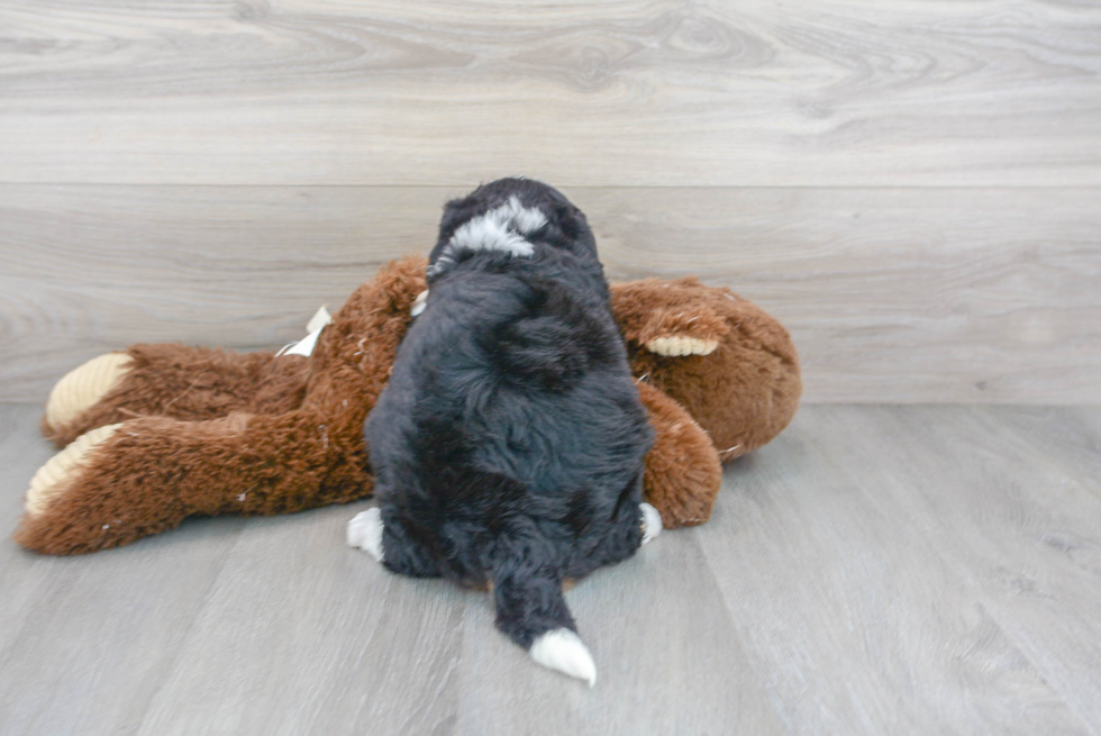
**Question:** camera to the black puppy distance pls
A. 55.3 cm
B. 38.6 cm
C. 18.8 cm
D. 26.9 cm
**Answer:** A. 55.3 cm

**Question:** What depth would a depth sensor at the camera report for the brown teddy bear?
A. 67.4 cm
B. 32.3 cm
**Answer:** A. 67.4 cm

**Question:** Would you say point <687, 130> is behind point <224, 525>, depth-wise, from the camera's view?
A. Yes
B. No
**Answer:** A. Yes

